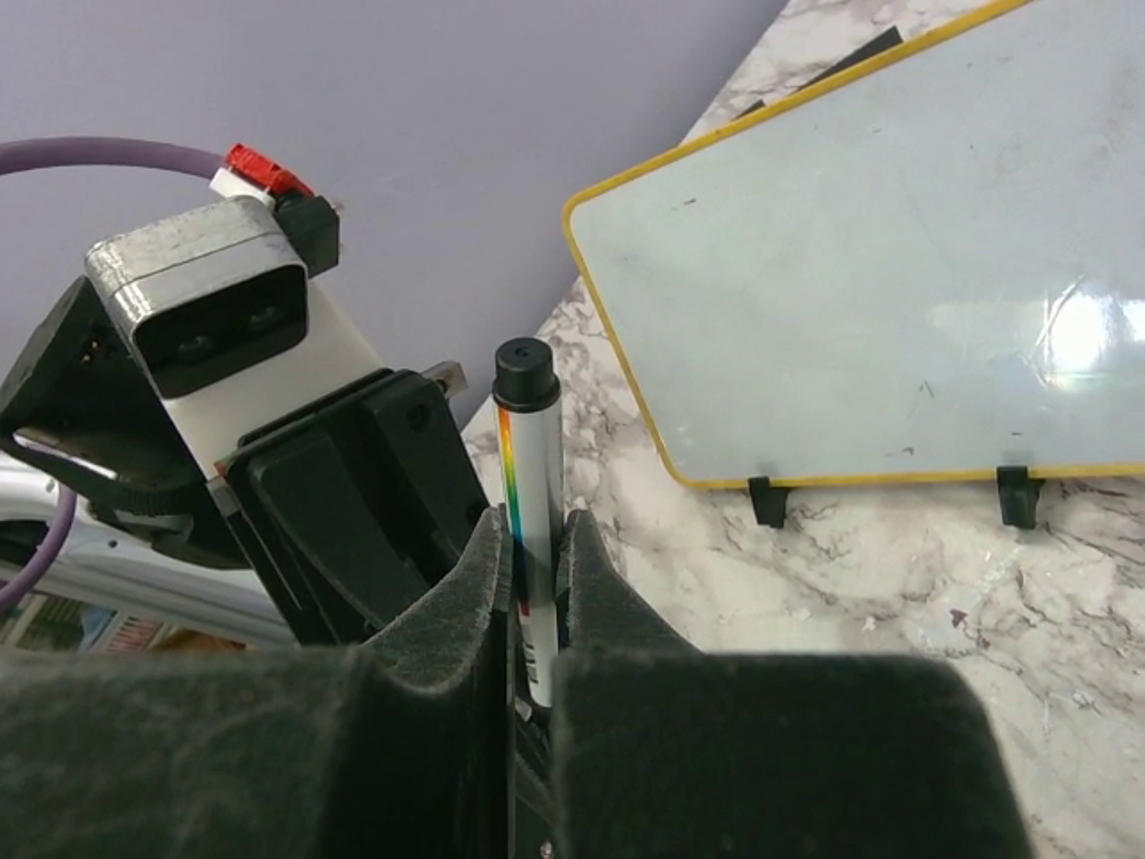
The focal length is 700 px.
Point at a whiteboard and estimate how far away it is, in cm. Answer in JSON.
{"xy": [881, 281], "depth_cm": 34.1}
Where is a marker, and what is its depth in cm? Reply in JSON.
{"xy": [526, 385], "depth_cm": 10.7}
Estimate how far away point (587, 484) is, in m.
0.601
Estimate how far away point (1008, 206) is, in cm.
29.1
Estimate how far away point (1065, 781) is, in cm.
30.0
